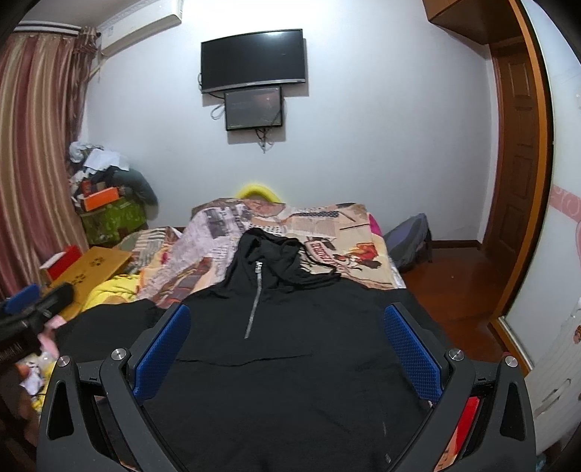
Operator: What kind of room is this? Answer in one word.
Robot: Bedroom
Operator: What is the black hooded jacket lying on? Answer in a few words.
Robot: A patterned bedspread
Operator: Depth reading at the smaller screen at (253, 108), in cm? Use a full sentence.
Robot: The distance from the camera to the smaller screen at (253, 108) is 135 cm.
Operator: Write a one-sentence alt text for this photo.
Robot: A black hooded jacket lies spread out on a bed, with two dark screens on the white wall beyond and black and blue gripper fingers in the foreground.
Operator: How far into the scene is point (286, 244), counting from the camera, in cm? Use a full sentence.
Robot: In camera coordinates, point (286, 244) has a depth of 61 cm.
